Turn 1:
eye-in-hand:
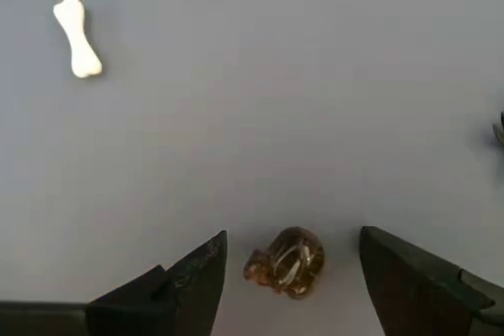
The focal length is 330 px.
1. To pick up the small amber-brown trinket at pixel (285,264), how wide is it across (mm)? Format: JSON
{"value_mm": 18}
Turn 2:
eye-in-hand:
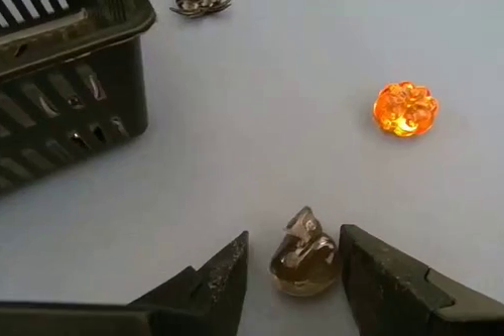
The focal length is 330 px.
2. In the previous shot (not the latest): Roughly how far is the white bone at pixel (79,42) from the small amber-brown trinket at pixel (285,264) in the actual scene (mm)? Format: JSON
{"value_mm": 97}
